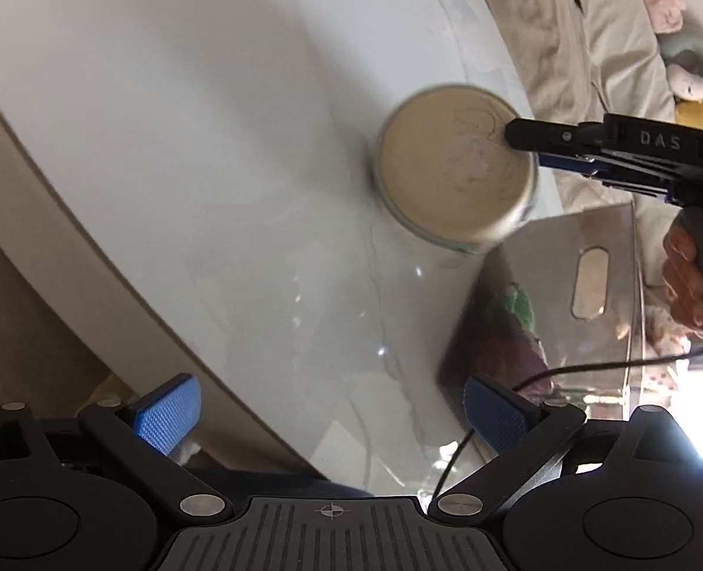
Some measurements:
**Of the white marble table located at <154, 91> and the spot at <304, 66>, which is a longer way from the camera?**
the spot at <304, 66>

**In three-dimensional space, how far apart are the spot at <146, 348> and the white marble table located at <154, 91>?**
10.3 centimeters

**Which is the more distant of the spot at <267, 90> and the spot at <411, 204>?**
the spot at <411, 204>

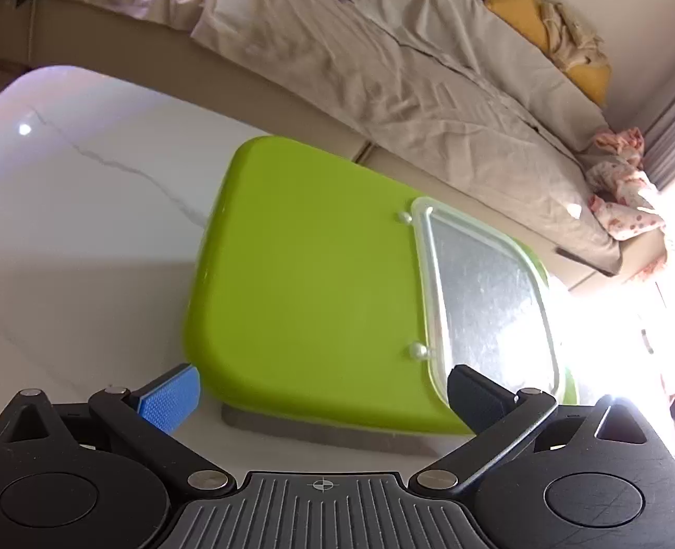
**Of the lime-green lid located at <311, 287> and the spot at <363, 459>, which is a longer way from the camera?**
the spot at <363, 459>

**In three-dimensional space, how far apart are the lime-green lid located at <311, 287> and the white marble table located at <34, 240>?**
28.3 centimeters

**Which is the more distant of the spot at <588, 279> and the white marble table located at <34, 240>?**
the spot at <588, 279>

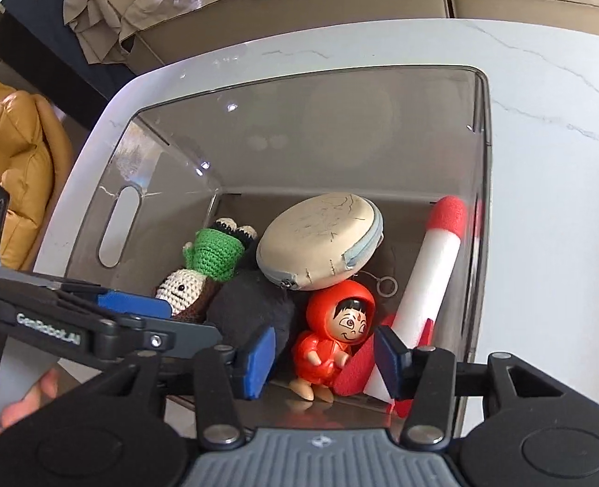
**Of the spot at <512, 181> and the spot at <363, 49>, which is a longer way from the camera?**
the spot at <363, 49>

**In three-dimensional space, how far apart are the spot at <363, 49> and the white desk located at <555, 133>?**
27.1 centimeters

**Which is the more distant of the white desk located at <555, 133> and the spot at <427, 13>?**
the spot at <427, 13>

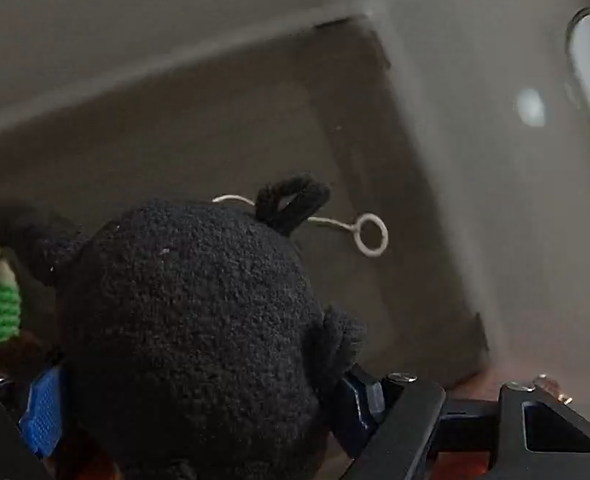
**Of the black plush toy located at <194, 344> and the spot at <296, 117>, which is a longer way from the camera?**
the spot at <296, 117>

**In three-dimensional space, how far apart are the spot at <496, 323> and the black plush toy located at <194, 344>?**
19.8 centimeters

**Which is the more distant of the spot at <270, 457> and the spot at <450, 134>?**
the spot at <450, 134>

